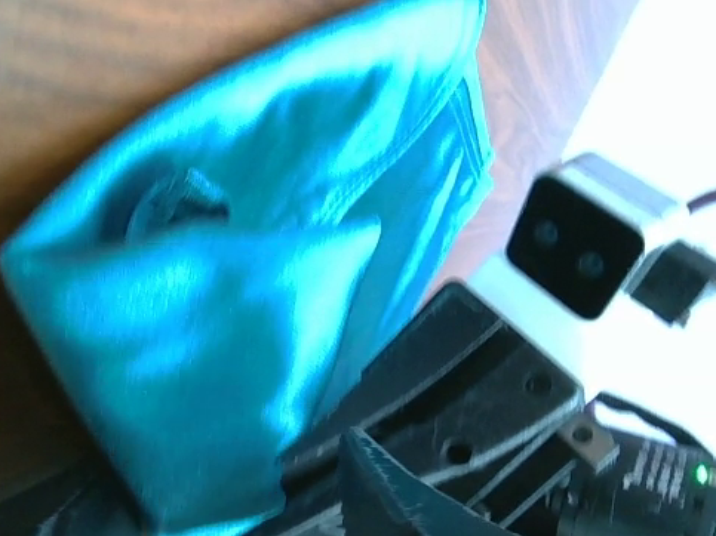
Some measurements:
What's the camera's distance to the cloth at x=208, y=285? [cm]
10.3 centimetres
How far left or right should I steer the arm to line up with the cloth? [cm]
left: 0.4 centimetres
